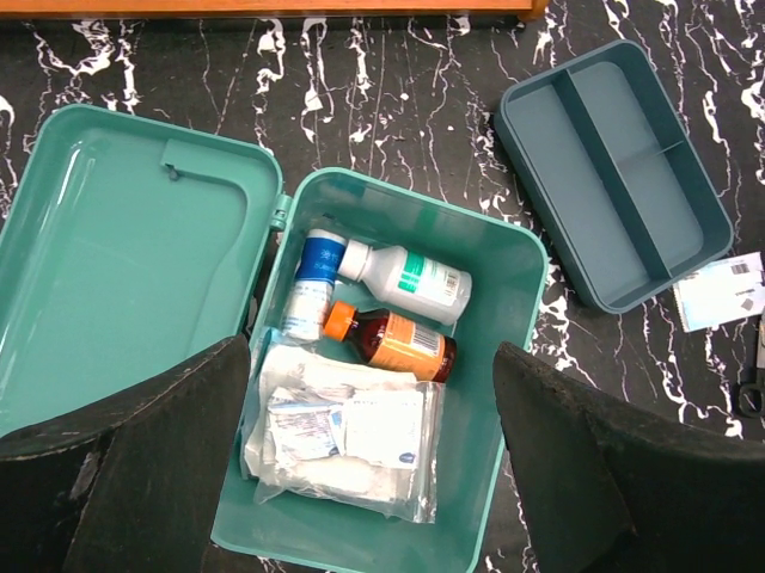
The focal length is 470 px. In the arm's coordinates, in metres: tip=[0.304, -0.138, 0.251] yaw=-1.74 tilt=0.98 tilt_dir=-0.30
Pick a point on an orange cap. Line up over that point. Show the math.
Orange cap: at (338, 321)
Where the gripper would land: (321, 340)
Error right in the image ≈ 0.012 m
Error up in the image ≈ 0.014 m
Image right, in the arm's axes = (cos(yaw), sin(yaw)) = (cos(-1.74), sin(-1.74)) = (-0.168, -0.986)
Image up, in the arm's axes = (-sin(yaw), cos(yaw)) = (0.986, -0.168)
Move = error right · image right + error up · image up = 0.012 · (-0.168, -0.986) + 0.014 · (0.986, -0.168) = (0.012, -0.014) m
New position = tip + move = (0.304, -0.138) + (0.012, -0.014) = (0.316, -0.152) m
Length of the move = √(0.012² + (-0.014)²) = 0.018 m
Lined up before the move (within 0.02 m)? 0.018 < 0.02, so yes
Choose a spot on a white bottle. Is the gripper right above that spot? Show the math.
White bottle: at (404, 279)
Where the gripper would land: (321, 340)
Error right in the image ≈ 0.059 m
Error up in the image ≈ 0.045 m
Image right, in the arm's axes = (cos(yaw), sin(yaw)) = (cos(-1.74), sin(-1.74)) = (-0.168, -0.986)
Image up, in the arm's axes = (-sin(yaw), cos(yaw)) = (0.986, -0.168)
Move = error right · image right + error up · image up = 0.059 · (-0.168, -0.986) + 0.045 · (0.986, -0.168) = (0.034, -0.066) m
New position = tip + move = (0.304, -0.138) + (0.034, -0.066) = (0.338, -0.204) m
Length of the move = √(0.034² + (-0.066)²) = 0.074 m
Lined up (within 0.02 m)? 0.074 ≥ 0.02, so no
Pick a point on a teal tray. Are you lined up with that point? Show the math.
Teal tray: at (601, 152)
Where the gripper would land: (321, 340)
Error right in the image ≈ 0.246 m
Error up in the image ≈ 0.167 m
Image right, in the arm's axes = (cos(yaw), sin(yaw)) = (cos(-1.74), sin(-1.74)) = (-0.168, -0.986)
Image up, in the arm's axes = (-sin(yaw), cos(yaw)) = (0.986, -0.168)
Move = error right · image right + error up · image up = 0.246 · (-0.168, -0.986) + 0.167 · (0.986, -0.168) = (0.123, -0.271) m
New position = tip + move = (0.304, -0.138) + (0.123, -0.271) = (0.427, -0.409) m
Length of the move = √(0.123² + (-0.271)²) = 0.298 m
Lined up (within 0.02 m)? 0.298 ≥ 0.02, so no
